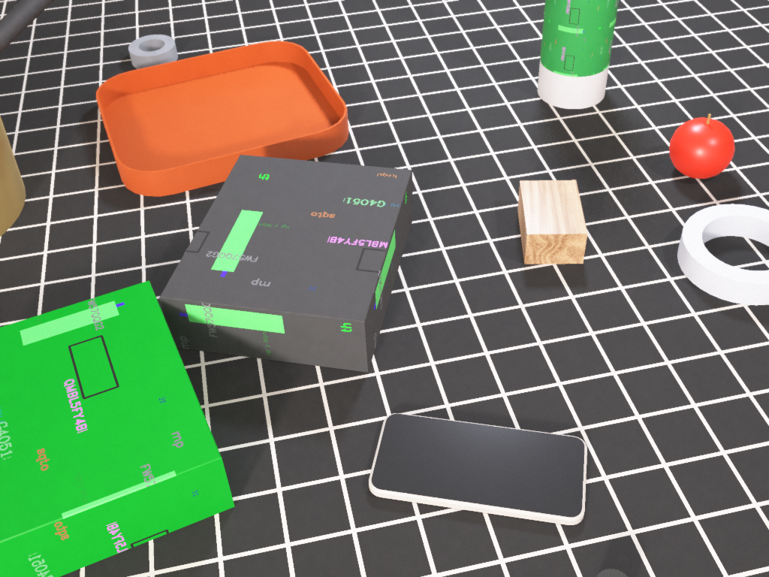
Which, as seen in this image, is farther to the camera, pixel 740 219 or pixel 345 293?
pixel 740 219

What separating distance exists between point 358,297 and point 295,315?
5.1cm

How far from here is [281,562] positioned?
59.3cm

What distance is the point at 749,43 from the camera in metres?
1.09

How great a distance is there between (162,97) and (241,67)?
10.6cm

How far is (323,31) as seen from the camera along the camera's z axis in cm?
115.2

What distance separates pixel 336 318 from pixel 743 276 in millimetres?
346

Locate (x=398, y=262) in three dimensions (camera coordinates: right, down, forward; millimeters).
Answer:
(12, -23, 800)

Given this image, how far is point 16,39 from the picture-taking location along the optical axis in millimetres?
1169

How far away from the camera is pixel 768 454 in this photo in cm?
64.2

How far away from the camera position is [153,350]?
661 mm

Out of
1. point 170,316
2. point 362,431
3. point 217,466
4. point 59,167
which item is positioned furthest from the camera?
point 59,167

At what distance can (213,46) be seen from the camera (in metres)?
1.13

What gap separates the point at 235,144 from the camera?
96.0cm

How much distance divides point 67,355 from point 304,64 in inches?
21.18

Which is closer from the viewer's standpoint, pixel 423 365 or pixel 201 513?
pixel 201 513

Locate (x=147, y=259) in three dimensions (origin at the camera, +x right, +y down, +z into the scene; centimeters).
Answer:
(-22.0, -2.7, 82.8)

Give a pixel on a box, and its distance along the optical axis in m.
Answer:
[293,263], 0.727 m
